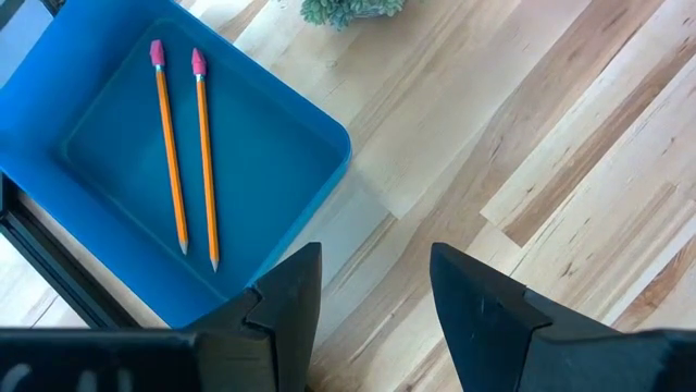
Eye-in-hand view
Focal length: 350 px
Q: is the spot at [197, 157] more distant from the lens than the spot at [291, 308]
True or false?
A: true
Q: What's the depth of the spot at [176, 124] in this frame? No need to be exact. Don't use digits.
A: thirty-three centimetres
Q: Estimate the camera's range to the blue bin at [277, 163]. No need to be exact. Don't use digits.
A: thirty-two centimetres
Q: How far is the spot at [497, 181] from where the picture was taken? No need to be exact. Don't use digits.
A: twenty-nine centimetres
